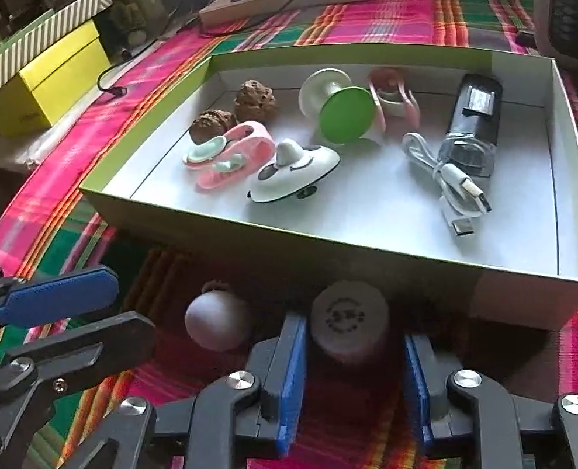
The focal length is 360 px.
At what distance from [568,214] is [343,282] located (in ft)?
0.308

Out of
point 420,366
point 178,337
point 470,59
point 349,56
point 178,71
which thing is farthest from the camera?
point 178,71

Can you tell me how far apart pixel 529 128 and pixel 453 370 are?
0.495ft

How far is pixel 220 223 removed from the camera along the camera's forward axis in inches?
5.18

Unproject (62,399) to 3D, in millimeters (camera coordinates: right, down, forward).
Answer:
(-120, 84, 145)

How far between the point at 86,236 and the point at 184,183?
0.268 ft

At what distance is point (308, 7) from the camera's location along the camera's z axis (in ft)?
1.258

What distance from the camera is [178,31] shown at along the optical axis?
0.496 metres

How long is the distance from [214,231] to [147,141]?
117mm

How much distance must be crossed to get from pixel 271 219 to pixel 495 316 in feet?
0.354

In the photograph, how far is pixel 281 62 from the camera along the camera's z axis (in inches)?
8.92

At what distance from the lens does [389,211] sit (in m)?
0.154

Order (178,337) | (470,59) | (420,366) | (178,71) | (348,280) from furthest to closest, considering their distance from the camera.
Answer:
(178,71) > (470,59) > (178,337) > (348,280) > (420,366)

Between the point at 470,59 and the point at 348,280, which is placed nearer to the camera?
the point at 348,280

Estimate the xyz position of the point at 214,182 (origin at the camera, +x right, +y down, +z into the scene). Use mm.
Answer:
(-42, -28, 196)

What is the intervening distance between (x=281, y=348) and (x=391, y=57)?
18.0 cm

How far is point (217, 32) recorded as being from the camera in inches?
16.29

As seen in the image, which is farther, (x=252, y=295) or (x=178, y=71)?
(x=178, y=71)

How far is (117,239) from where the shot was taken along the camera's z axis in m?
0.202

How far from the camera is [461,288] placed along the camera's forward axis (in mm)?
101

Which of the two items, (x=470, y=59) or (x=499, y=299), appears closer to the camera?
(x=499, y=299)

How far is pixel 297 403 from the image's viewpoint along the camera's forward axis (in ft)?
0.286

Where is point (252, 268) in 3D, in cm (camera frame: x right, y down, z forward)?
(-1.6, 1.5, 15.4)
